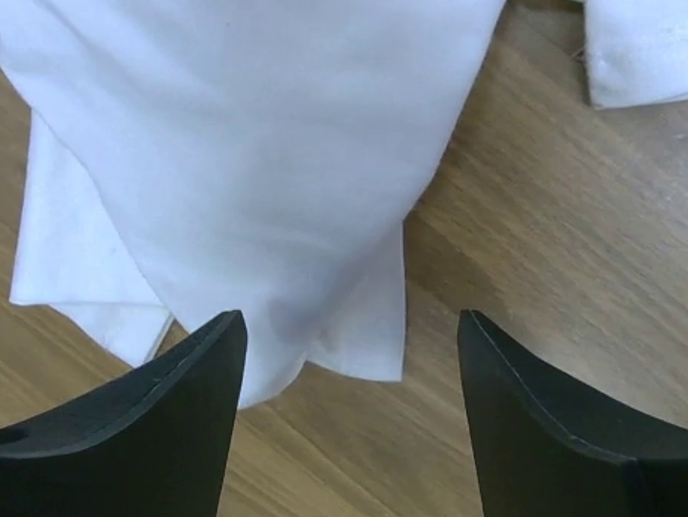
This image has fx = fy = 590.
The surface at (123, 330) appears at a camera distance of 221 millimeters.
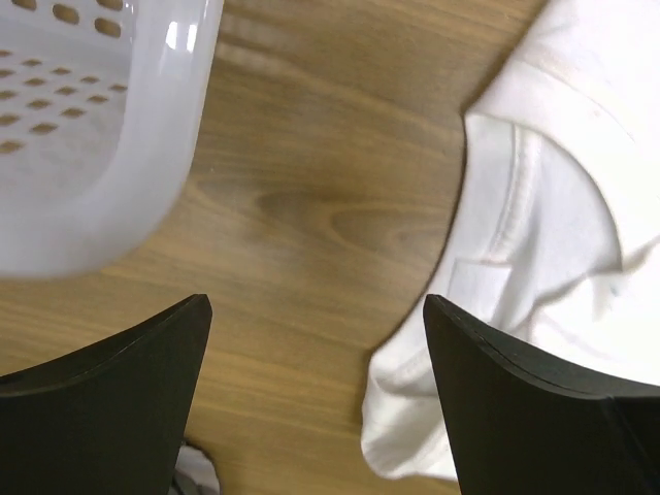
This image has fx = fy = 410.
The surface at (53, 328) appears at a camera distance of 217 millimeters.
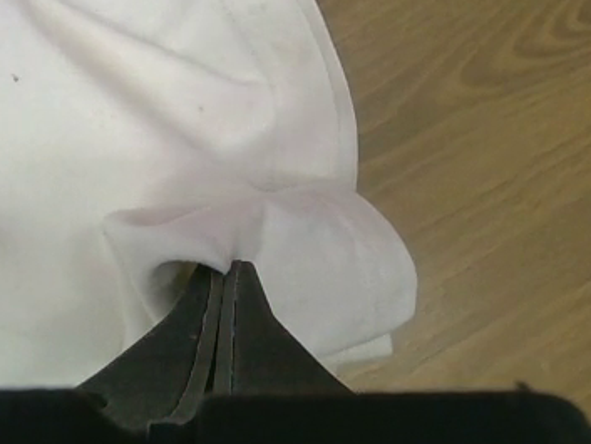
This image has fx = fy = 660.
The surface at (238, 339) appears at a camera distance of 99 millimeters.
